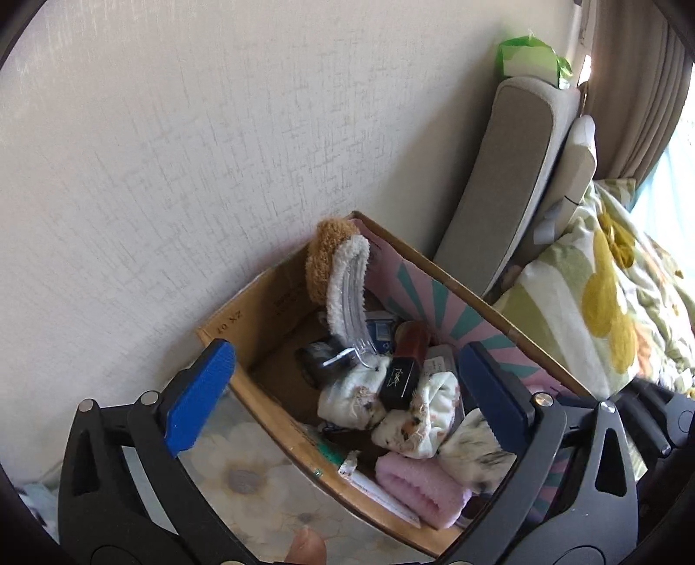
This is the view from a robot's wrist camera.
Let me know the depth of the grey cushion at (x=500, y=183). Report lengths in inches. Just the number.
13.3

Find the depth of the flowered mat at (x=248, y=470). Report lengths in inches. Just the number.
7.1

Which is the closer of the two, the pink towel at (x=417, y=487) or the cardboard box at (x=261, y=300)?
pink towel

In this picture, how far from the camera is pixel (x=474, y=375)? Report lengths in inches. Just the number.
3.5

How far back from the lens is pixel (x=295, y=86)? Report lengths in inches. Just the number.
5.4

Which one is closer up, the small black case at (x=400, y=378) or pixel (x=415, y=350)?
small black case at (x=400, y=378)

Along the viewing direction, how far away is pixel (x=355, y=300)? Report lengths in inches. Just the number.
7.8

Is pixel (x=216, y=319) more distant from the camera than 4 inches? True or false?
true

